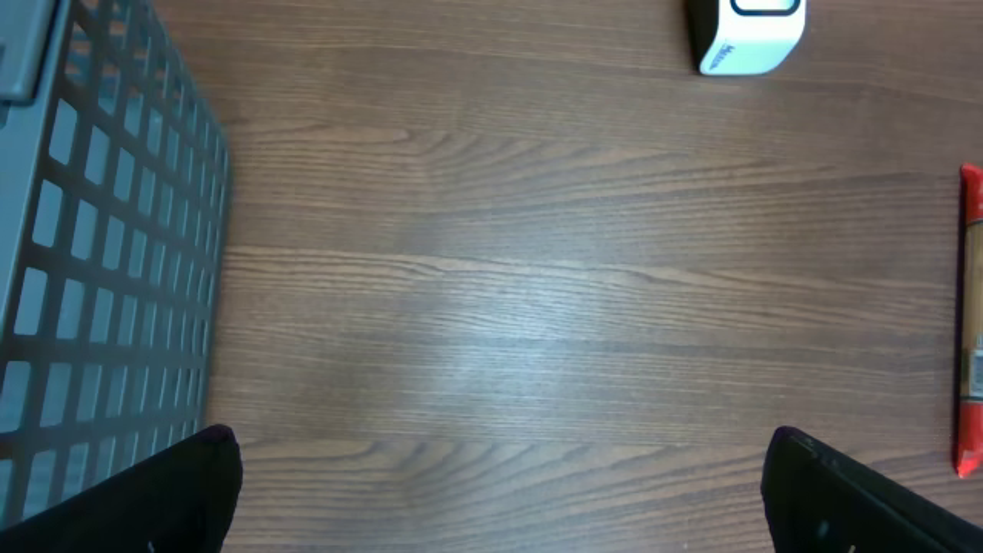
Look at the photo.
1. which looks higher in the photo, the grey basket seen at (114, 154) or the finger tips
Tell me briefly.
The grey basket seen at (114, 154) is higher in the photo.
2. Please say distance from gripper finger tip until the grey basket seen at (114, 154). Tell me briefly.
The fingertips are 260 mm from the grey basket seen at (114, 154).
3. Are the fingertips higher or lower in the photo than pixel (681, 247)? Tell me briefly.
In the photo, the fingertips appear lower than pixel (681, 247).
